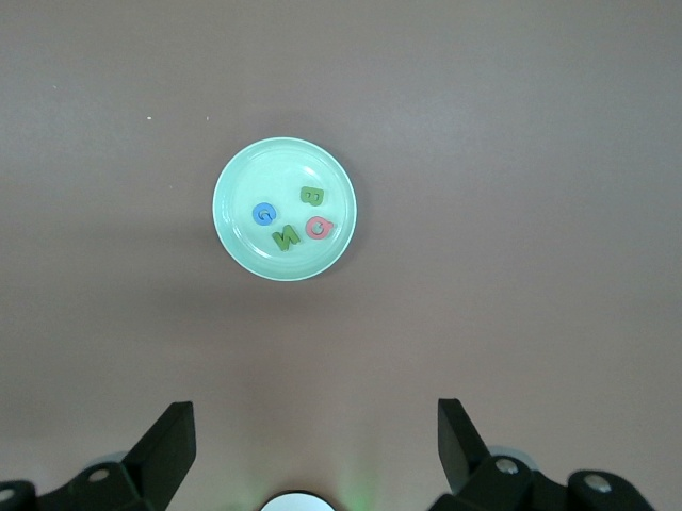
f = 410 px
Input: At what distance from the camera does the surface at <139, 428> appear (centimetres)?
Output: Close to 66.9 centimetres.
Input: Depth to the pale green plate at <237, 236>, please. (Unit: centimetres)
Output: 58.9 centimetres, roughly.
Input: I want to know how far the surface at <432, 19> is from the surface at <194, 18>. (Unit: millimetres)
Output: Somewhere around 313 millimetres.
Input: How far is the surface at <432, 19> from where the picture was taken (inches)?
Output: I'd estimate 21.1 inches.
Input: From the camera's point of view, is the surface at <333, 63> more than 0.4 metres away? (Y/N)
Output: Y
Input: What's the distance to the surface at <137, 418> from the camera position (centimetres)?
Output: Somewhere near 66.6 centimetres.
